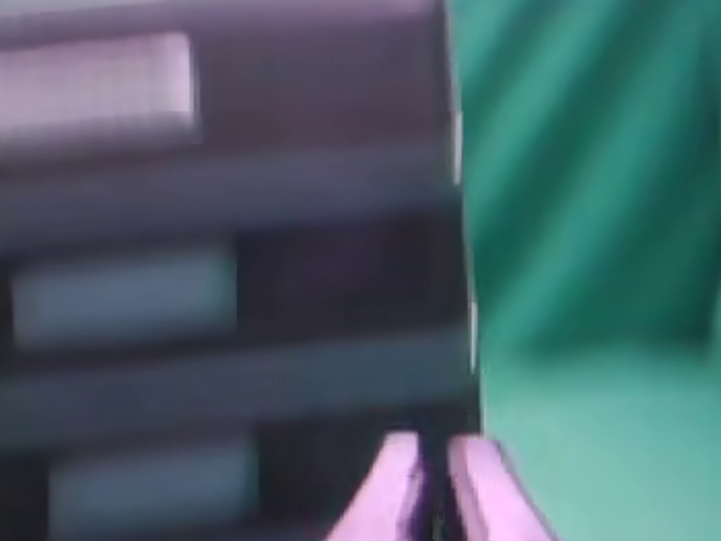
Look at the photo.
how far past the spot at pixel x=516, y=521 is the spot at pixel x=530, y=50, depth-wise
578 mm
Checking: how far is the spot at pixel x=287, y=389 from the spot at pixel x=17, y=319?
138 mm
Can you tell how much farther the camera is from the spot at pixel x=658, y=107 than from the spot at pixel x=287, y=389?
151 mm
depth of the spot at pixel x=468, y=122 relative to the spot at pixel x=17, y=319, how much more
163 mm
